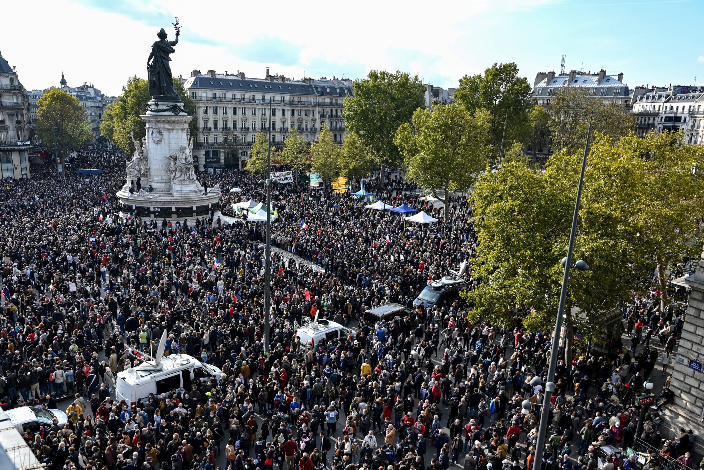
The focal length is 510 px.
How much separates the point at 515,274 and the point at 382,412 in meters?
7.33

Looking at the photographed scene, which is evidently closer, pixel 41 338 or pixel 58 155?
pixel 41 338

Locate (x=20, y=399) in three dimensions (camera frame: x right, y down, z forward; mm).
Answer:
(-10545, 5213, 16188)

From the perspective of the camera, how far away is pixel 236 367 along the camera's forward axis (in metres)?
16.9

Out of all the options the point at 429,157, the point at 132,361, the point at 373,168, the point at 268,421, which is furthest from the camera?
the point at 373,168

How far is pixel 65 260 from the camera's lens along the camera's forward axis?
26.9 m

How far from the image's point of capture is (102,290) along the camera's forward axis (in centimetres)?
2645

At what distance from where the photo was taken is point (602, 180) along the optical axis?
19.7 meters

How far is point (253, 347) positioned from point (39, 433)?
7.12 metres

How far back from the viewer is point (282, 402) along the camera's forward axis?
15047 mm

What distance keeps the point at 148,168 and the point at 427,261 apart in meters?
24.3

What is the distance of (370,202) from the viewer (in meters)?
45.2

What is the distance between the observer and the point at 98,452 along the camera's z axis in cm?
1204

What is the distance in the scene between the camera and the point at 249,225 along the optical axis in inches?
1442

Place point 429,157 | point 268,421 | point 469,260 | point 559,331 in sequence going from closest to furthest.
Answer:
point 559,331, point 268,421, point 469,260, point 429,157

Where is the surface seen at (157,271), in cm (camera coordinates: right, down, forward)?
(-1004, 189, 2623)

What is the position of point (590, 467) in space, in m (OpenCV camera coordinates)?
(5.75, 5.61, 12.30)

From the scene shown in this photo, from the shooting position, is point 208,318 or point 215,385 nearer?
point 215,385

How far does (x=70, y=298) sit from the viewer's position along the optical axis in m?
22.1

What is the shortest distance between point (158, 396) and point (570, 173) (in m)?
16.9

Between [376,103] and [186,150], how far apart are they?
26.9 m

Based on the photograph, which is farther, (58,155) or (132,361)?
(58,155)

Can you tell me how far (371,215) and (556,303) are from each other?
25.1 meters
